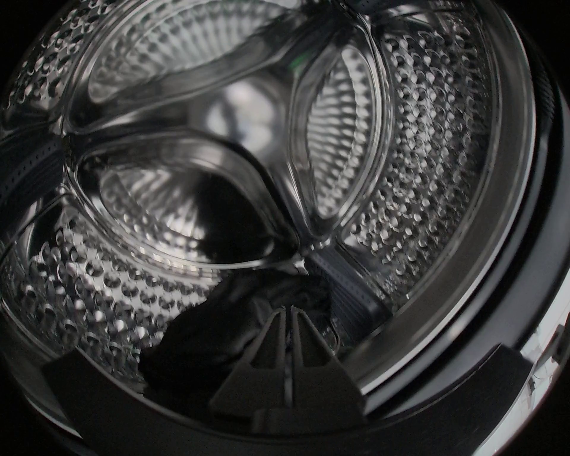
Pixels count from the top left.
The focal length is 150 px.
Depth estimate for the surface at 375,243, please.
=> 9.1 in
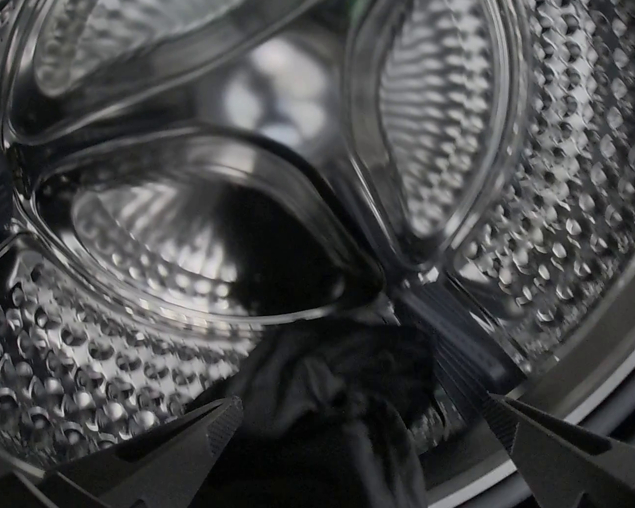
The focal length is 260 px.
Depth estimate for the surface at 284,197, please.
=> 8.3 in
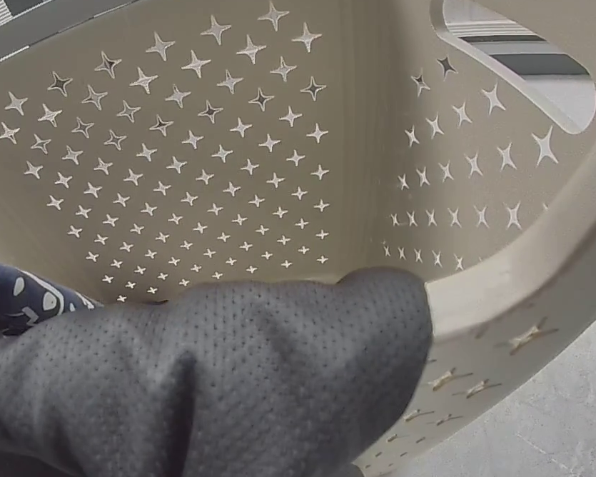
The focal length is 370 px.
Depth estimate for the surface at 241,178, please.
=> 12.8 in
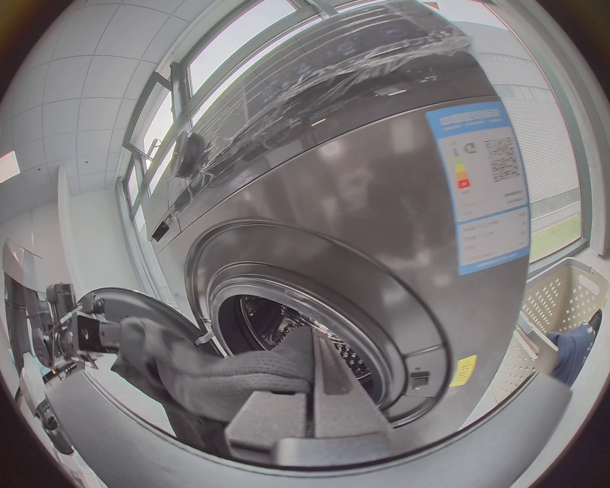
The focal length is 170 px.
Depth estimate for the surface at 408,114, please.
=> 3.0 in
